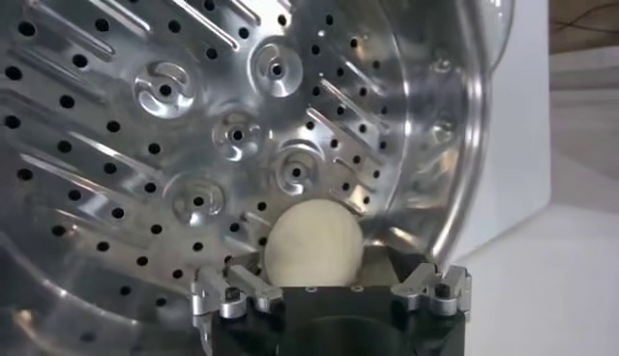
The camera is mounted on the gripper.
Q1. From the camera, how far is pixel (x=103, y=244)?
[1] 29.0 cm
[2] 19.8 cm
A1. 2

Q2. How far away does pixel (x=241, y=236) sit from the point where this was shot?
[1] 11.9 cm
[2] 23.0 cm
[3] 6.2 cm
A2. 2

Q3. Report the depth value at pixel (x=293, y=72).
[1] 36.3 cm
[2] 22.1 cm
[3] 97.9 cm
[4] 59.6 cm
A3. 2

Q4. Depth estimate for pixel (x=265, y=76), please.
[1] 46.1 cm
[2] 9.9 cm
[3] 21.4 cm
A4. 3

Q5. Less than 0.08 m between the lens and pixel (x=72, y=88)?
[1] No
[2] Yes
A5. 1

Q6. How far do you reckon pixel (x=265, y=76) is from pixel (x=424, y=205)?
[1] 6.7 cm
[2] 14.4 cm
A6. 2

